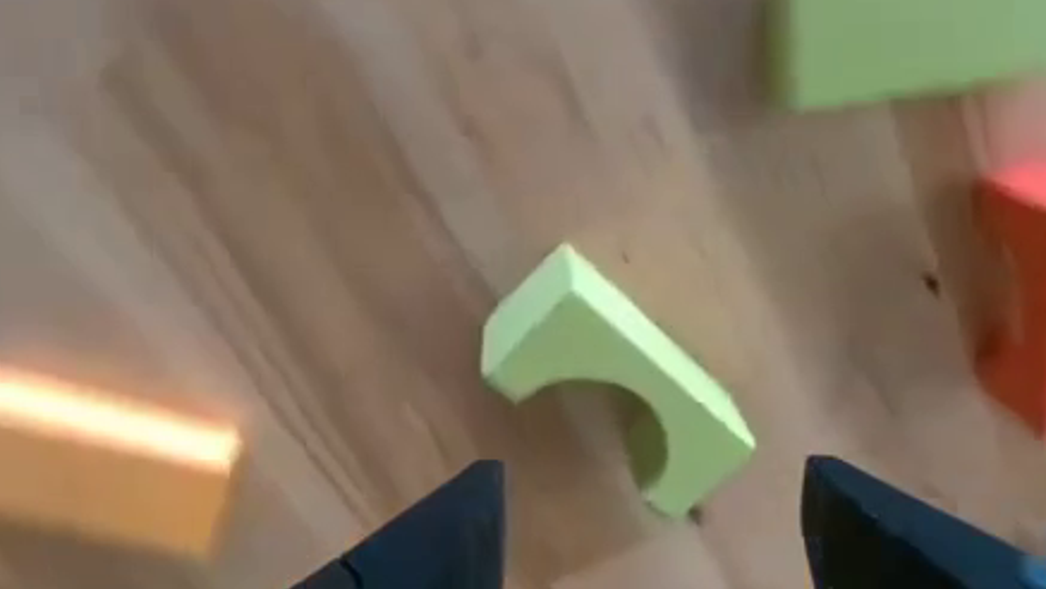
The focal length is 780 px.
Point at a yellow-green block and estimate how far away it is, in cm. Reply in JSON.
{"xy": [566, 331], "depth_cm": 16.4}
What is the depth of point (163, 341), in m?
0.18
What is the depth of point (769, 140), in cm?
18.1
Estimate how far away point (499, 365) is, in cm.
16.5
